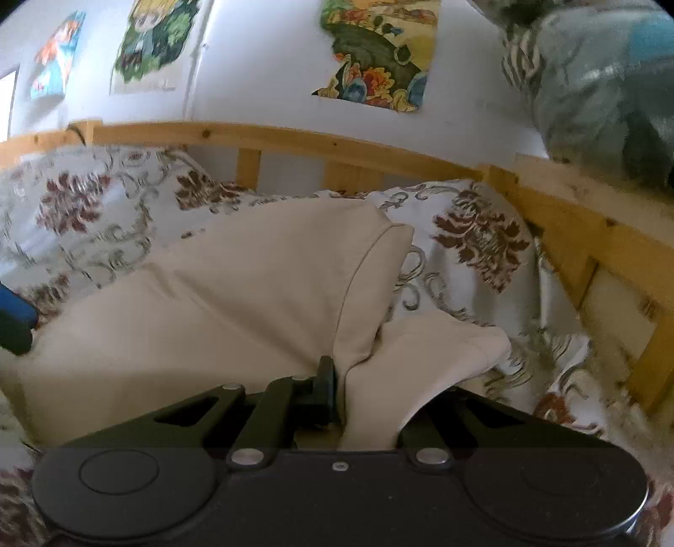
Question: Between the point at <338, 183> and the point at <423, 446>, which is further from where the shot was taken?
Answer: The point at <338, 183>.

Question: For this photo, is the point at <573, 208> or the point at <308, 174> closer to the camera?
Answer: The point at <573, 208>.

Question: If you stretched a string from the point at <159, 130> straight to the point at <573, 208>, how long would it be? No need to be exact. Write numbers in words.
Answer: Eight hundred eight millimetres.

